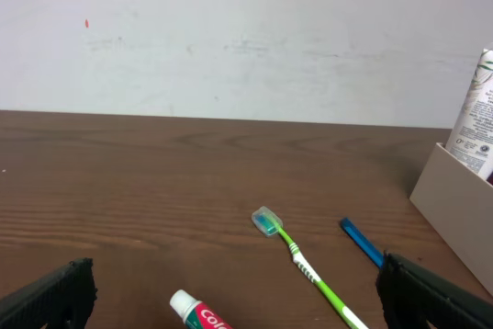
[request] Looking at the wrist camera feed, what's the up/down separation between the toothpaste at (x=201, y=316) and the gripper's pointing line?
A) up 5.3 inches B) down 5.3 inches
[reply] B
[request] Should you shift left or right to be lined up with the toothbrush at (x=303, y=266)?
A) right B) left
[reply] A
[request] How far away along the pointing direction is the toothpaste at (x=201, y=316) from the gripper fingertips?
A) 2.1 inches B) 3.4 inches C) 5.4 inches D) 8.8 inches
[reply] B
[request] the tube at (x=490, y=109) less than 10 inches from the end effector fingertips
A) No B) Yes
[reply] A
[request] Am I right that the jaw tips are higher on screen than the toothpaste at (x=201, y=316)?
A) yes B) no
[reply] A
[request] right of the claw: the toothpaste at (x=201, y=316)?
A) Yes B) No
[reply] B
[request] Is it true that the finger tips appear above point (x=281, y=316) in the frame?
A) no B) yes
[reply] B
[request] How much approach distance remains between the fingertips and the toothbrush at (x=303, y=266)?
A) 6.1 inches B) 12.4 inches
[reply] A
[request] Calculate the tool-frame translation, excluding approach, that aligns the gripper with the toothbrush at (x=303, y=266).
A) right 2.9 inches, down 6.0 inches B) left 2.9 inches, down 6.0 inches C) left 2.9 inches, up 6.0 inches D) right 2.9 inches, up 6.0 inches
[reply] A
